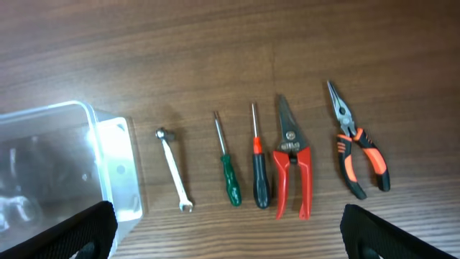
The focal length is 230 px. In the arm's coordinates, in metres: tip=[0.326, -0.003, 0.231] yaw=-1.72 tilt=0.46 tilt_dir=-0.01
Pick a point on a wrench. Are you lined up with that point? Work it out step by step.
Wrench: pixel (175, 169)
Where the gripper would land: (240, 157)
Gap right in the image ≈ -0.093 m
Gap up in the image ≈ -0.017 m
Image right, in the arm's axes = (cos(yaw), sin(yaw)) = (cos(-1.72), sin(-1.72)) = (-0.149, -0.989)
Image up, in the arm's axes = (-sin(yaw), cos(yaw)) = (0.989, -0.149)
Move = gap right × image right + gap up × image up = -0.093 × (-0.149, -0.989) + (-0.017) × (0.989, -0.149) = (-0.003, 0.095) m
New position = tip + move = (0.326, -0.003) + (-0.003, 0.095) = (0.323, 0.092) m
Distance to move = √((-0.003)² + 0.095²) = 0.095 m
Lined up (within 0.02 m)? 0.095 ≥ 0.02, so no
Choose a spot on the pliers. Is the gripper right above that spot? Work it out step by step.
Pliers: pixel (346, 119)
Where the gripper would land: (240, 157)
Gap right in the image ≈ 0.143 m
Gap up in the image ≈ 0.056 m
Image right, in the arm's axes = (cos(yaw), sin(yaw)) = (cos(-1.72), sin(-1.72)) = (-0.149, -0.989)
Image up, in the arm's axes = (-sin(yaw), cos(yaw)) = (0.989, -0.149)
Move = gap right × image right + gap up × image up = 0.143 × (-0.149, -0.989) + 0.056 × (0.989, -0.149) = (0.034, -0.150) m
New position = tip + move = (0.326, -0.003) + (0.034, -0.150) = (0.360, -0.153) m
Distance to move = √(0.034² + (-0.150)²) = 0.154 m
Lined up (within 0.02 m)? 0.154 ≥ 0.02, so no
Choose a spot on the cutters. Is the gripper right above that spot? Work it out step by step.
Cutters: pixel (291, 160)
Where the gripper would land: (240, 157)
Gap right in the image ≈ 0.071 m
Gap up in the image ≈ 0.000 m
Image right, in the arm's axes = (cos(yaw), sin(yaw)) = (cos(-1.72), sin(-1.72)) = (-0.149, -0.989)
Image up, in the arm's axes = (-sin(yaw), cos(yaw)) = (0.989, -0.149)
Move = gap right × image right + gap up × image up = 0.071 × (-0.149, -0.989) + 0.000 × (0.989, -0.149) = (-0.011, -0.070) m
New position = tip + move = (0.326, -0.003) + (-0.011, -0.070) = (0.315, -0.073) m
Distance to move = √((-0.011)² + (-0.070)²) = 0.071 m
Lined up (within 0.02 m)? 0.071 ≥ 0.02, so no
